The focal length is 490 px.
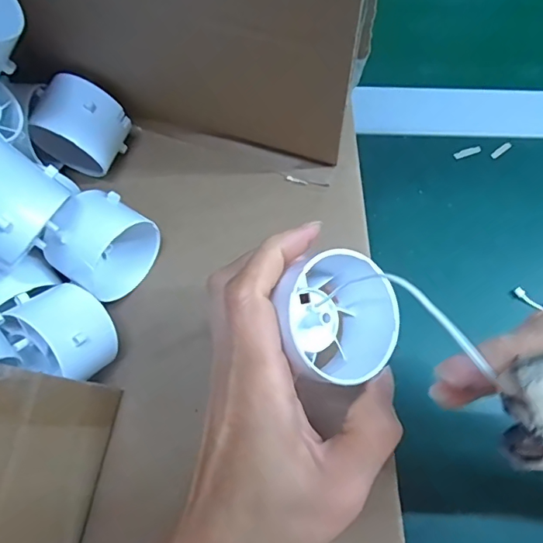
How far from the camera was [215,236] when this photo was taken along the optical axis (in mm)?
286

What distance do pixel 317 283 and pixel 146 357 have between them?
11.5cm

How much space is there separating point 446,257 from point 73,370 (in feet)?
0.78

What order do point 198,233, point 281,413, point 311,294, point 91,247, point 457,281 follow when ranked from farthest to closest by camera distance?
point 457,281, point 198,233, point 91,247, point 311,294, point 281,413

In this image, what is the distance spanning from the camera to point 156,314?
0.899ft

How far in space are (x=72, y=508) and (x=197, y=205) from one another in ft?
0.57

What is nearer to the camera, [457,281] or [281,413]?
[281,413]

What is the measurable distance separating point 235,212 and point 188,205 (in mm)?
29

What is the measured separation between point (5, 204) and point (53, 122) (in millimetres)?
75

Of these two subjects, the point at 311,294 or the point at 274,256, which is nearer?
the point at 274,256

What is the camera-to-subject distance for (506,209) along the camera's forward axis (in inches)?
13.21

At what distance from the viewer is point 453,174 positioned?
340 mm

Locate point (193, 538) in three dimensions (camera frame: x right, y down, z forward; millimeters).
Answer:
(-28, 97, 174)

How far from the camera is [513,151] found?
0.34 meters

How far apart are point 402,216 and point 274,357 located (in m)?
0.20

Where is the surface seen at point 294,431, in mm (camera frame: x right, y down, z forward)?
(8, 55, 164)

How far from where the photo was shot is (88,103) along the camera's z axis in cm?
26.8

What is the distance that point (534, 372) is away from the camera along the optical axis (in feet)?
0.43

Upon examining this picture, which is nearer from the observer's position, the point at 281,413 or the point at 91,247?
the point at 281,413

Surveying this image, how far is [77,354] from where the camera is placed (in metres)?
0.23

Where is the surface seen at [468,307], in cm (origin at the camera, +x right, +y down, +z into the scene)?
(12.8, 2.3, 31.4)

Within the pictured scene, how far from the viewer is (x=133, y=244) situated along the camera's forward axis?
27.7cm

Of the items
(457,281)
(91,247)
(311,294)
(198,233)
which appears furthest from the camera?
(457,281)
